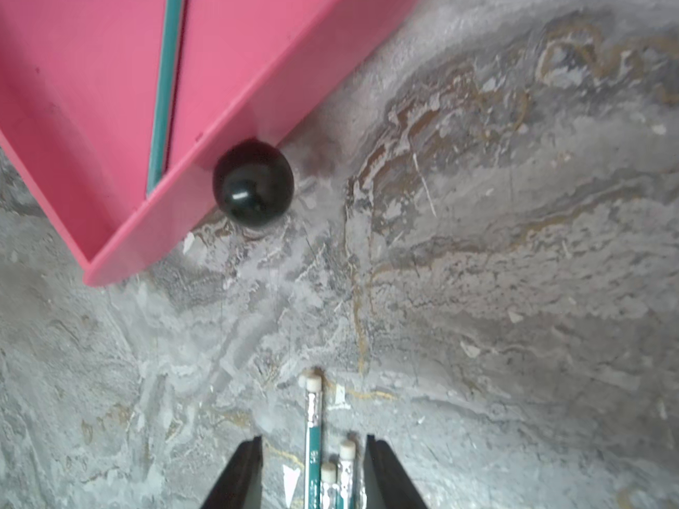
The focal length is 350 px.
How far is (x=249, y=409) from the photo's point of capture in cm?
17.9

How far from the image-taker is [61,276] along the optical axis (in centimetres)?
26.1

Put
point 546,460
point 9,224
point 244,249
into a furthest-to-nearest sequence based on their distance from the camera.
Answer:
point 9,224
point 244,249
point 546,460

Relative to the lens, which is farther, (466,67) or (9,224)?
(9,224)

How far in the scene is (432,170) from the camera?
0.15 metres

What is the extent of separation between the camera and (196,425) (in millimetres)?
194

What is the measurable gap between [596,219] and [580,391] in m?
0.05

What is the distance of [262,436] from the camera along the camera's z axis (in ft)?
0.57

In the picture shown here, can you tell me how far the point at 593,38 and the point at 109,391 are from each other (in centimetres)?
31.0

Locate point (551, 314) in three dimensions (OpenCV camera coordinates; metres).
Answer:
(0.074, 0.020, 0.128)

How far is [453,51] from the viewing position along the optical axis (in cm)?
14.7

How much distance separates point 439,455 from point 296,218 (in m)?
0.12

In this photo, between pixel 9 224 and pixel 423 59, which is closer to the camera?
pixel 423 59

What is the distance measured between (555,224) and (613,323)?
0.114 ft

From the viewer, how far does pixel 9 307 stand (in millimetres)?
294

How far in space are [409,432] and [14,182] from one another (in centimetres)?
38.7

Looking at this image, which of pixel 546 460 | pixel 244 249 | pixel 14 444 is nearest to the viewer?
pixel 546 460

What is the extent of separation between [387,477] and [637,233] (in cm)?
10.8

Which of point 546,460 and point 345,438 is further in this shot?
point 345,438

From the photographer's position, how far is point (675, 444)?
0.11 m

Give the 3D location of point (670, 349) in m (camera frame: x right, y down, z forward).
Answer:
(0.102, 0.027, 0.115)

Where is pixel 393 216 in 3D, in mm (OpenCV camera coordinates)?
(22, -15, 153)

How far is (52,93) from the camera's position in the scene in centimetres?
16.3
